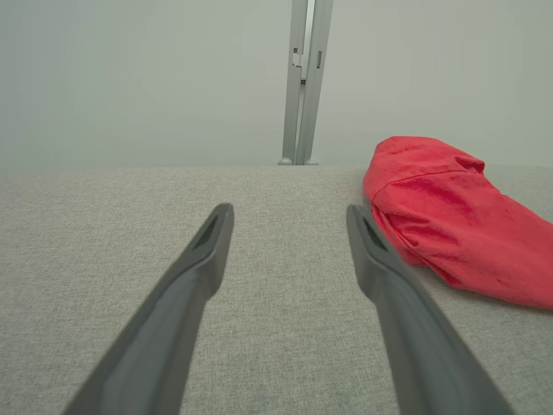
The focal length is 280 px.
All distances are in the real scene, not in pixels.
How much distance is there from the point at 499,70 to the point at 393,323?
91.0cm

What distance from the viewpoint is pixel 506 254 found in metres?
0.225

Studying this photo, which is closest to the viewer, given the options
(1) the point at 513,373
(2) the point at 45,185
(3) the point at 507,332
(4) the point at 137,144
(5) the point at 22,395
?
(5) the point at 22,395

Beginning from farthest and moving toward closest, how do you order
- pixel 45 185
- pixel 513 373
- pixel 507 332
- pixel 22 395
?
pixel 45 185
pixel 507 332
pixel 513 373
pixel 22 395

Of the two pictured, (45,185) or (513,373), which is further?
(45,185)

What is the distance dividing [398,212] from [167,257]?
0.208 m

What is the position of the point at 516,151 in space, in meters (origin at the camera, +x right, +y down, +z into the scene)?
(0.752, -0.175, 0.848)

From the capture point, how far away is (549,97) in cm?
75.4

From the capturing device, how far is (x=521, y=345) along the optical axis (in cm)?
20.2

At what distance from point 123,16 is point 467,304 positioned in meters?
0.710

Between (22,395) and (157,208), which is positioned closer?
(22,395)

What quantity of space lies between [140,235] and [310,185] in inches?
8.33

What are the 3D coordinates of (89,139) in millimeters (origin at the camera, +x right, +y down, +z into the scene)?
(-440, -161, 657)

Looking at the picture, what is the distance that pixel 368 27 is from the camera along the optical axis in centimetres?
59.5

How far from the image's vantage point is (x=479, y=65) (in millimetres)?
675

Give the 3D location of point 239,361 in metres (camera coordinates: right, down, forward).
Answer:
(-0.023, 0.099, 0.184)

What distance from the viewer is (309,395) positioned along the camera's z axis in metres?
0.172

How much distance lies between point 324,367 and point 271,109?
60.1 cm

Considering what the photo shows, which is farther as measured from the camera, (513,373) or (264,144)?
(264,144)

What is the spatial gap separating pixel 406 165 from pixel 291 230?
0.136 meters

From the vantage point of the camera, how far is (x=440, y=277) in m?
0.248

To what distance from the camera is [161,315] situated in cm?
6.5

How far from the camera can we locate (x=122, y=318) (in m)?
0.203
